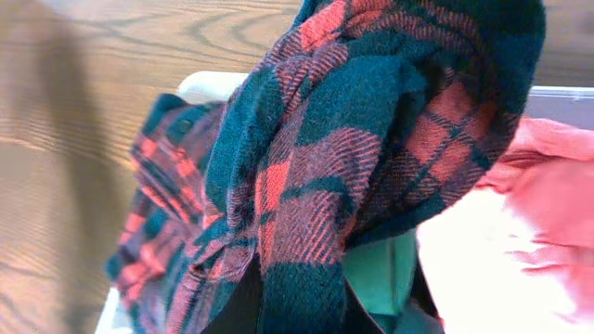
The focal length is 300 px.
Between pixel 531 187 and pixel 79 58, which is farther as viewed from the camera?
pixel 79 58

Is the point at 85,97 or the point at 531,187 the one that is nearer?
the point at 531,187

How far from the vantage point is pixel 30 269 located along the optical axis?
46.2 centimetres

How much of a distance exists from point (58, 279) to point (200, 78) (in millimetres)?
389

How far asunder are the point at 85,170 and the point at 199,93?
321 millimetres

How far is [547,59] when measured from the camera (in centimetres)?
33.1

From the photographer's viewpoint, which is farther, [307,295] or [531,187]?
[531,187]

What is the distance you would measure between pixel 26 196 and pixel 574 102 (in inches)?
28.47

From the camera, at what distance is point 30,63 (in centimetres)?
61.9

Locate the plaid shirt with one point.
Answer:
[371,139]

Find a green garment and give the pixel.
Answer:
(380, 273)

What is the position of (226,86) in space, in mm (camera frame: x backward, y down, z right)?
(-289, -76, -65)

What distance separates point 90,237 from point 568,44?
0.663m

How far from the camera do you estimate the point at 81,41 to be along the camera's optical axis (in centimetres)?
59.0

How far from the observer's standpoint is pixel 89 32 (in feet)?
1.936

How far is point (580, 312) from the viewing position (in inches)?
7.05

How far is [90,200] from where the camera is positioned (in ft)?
1.529

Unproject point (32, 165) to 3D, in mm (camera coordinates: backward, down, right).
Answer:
(-528, 0, -464)

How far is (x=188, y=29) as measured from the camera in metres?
0.511
